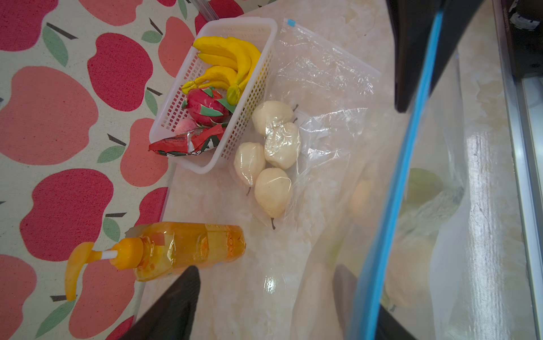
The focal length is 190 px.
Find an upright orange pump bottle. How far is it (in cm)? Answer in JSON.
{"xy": [187, 247], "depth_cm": 28.6}
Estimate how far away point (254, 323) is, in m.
0.36
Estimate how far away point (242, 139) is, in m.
0.46
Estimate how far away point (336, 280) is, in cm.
31.7
